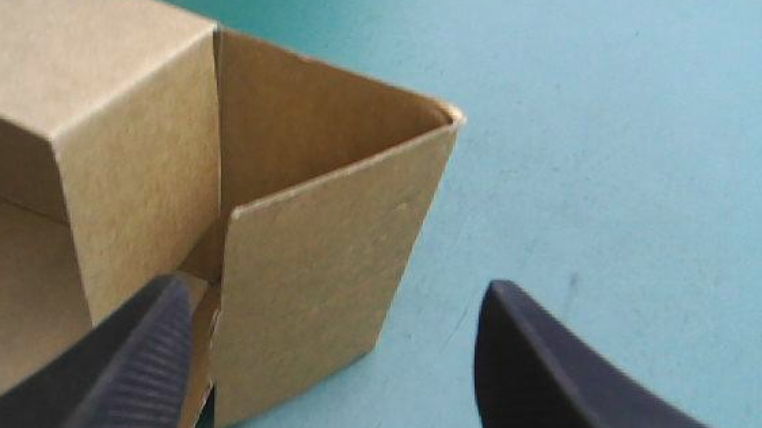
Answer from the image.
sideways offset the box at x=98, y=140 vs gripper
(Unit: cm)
left 7.9
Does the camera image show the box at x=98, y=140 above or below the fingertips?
above
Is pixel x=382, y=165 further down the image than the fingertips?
no
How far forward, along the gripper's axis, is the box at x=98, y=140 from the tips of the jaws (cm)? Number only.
11.1
